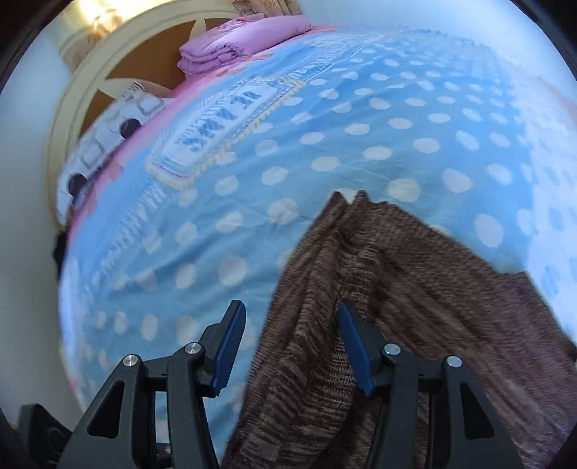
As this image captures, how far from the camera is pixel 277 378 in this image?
0.348 ft

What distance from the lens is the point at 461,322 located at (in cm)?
10.0

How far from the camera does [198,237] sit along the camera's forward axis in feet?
0.731

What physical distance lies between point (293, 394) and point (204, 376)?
0.060 metres

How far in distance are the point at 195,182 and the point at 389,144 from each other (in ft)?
0.802

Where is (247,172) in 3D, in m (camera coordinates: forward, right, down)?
(0.247, -0.051, -0.089)

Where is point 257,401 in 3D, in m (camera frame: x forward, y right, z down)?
(0.115, -0.021, 0.097)

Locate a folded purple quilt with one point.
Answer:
[238,43]

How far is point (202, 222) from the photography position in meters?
0.231

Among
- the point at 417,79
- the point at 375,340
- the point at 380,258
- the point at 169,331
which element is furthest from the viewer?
the point at 417,79

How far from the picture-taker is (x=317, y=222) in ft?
0.571

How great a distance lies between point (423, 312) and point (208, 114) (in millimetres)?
479

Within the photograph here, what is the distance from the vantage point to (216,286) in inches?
7.51

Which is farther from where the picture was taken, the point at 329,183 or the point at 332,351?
the point at 329,183

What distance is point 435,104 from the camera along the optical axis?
0.211 meters

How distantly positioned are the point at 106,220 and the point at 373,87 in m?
0.548

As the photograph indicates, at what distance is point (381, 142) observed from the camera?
20.8 cm

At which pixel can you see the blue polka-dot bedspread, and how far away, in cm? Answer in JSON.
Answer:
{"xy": [361, 144], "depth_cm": 21.6}

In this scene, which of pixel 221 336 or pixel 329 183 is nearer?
pixel 221 336
